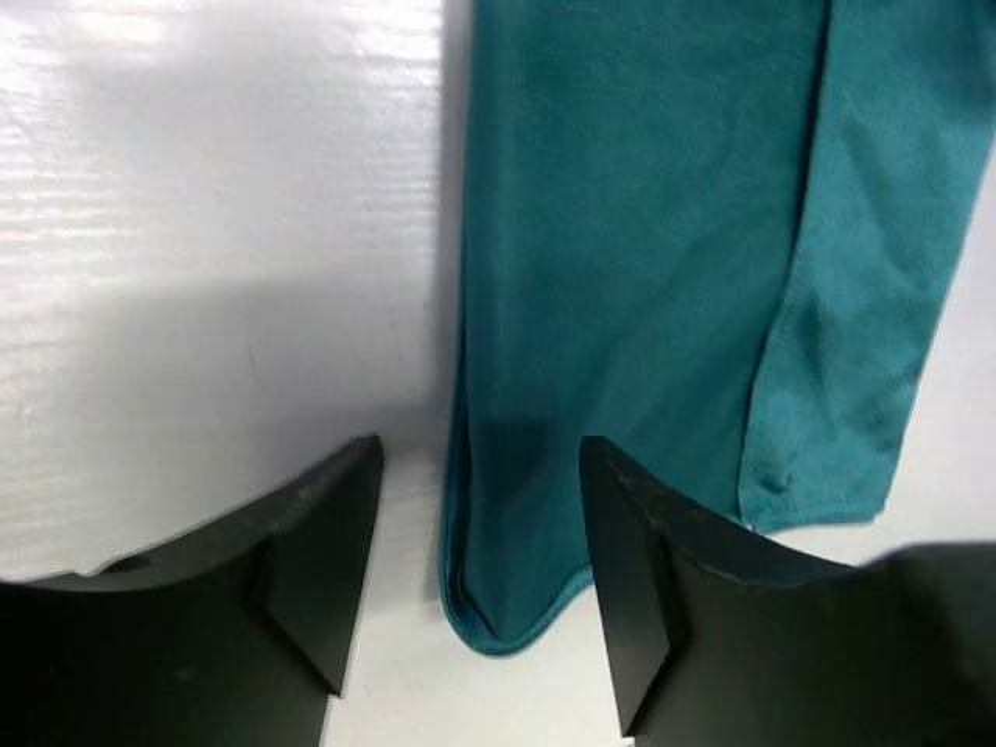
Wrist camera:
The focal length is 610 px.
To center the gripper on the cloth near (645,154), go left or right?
right
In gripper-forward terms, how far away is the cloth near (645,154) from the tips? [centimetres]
5.8
